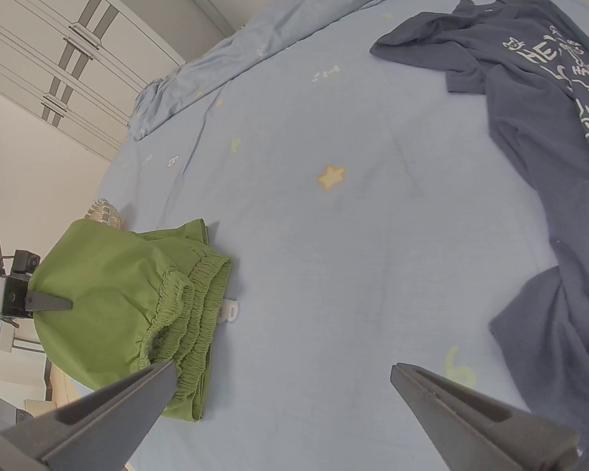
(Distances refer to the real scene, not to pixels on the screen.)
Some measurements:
How far are point (x=386, y=182) and point (x=430, y=308) from each other? Roughly is fine. Approx. 5 inches.
Is point (x=70, y=174) less than 200 inches away from where the picture was taken? Yes.
Of point (x=158, y=113) and point (x=430, y=308), which is a longer way from the camera? Point (x=158, y=113).
Give me the depth of point (x=93, y=93). Roughly is fine. Approx. 46 inches.
How far is point (x=158, y=146) away from point (x=444, y=252)? Roughly is fine. Approx. 32 inches.
distance from point (x=158, y=113) to point (x=93, y=93)? Roughly is fine. Approx. 43 inches.
How far does the camera sit from point (x=158, y=146)? Roughly is fine. Approx. 26 inches.
